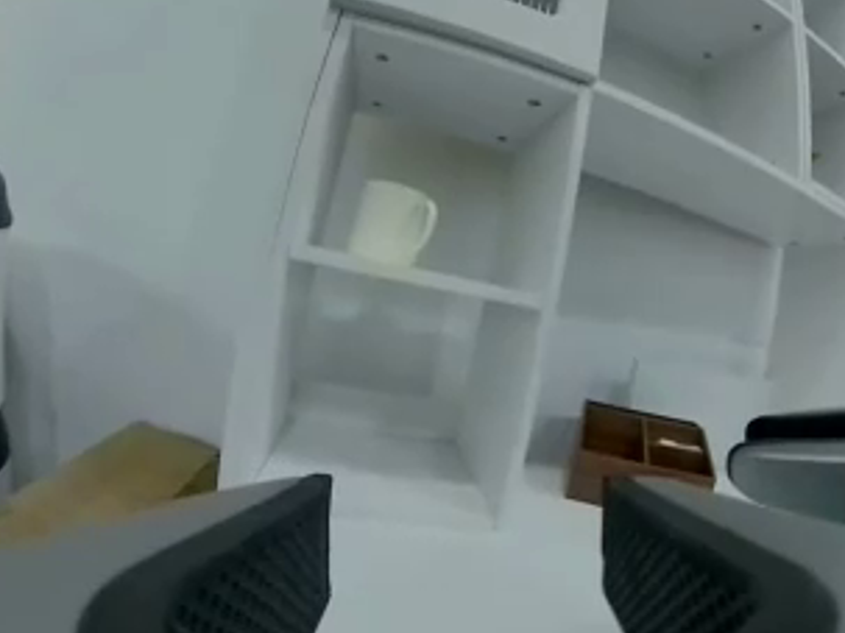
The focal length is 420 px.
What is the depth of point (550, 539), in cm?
40.1
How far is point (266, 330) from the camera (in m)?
0.37
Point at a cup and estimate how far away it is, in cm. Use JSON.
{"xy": [389, 224], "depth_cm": 45.4}
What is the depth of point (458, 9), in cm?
39.0
